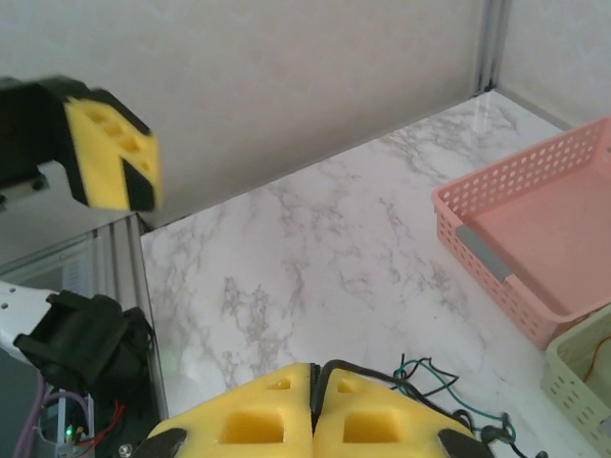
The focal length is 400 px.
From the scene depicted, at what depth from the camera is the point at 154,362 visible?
1.655 ft

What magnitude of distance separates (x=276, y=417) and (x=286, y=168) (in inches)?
28.46

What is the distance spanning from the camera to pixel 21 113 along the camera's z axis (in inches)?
7.59

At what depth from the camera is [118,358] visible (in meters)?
0.42

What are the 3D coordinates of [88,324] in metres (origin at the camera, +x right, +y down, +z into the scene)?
(-0.215, 0.095, 0.400)

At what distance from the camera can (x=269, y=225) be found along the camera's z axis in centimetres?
63.3

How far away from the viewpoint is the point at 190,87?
23.94 inches

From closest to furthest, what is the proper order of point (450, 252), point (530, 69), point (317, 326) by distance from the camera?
point (317, 326)
point (450, 252)
point (530, 69)

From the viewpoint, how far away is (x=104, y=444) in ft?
1.45

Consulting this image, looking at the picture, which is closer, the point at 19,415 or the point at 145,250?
the point at 19,415

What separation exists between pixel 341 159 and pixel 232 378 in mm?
409

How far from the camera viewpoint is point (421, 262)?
53.0cm

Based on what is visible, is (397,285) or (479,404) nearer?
(479,404)

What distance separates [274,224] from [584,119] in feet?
1.75

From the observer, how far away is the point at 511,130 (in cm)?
67.7

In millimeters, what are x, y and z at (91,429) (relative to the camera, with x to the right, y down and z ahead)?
(-244, 229, 458)

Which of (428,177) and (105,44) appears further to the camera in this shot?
(428,177)

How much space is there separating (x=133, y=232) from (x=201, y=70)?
0.29 metres

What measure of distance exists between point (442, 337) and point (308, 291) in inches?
6.98

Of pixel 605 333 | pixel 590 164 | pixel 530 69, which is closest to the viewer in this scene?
pixel 605 333

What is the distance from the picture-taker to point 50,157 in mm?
213

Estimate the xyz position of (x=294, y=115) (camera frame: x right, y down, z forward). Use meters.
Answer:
(-0.019, -0.200, 0.710)

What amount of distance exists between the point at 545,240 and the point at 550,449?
0.829 ft
